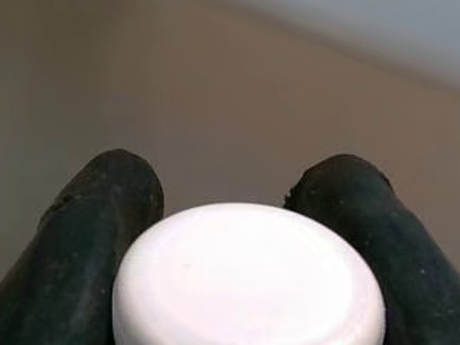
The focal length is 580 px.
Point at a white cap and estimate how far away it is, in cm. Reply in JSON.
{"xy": [250, 311], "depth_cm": 5.8}
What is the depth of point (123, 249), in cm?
7.1
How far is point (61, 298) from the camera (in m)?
0.062
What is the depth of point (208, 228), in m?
0.067
